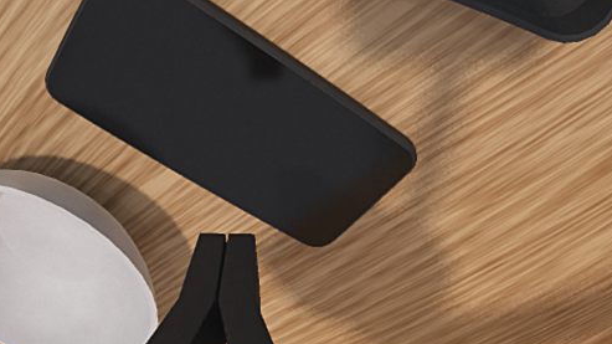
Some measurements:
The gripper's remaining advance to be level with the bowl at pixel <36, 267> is 69 mm.
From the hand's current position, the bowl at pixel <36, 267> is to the left.
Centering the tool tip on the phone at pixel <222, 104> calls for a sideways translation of 10 mm to the left.
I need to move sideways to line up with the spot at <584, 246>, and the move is 169 mm to the right.
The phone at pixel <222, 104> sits 195 mm from the camera.
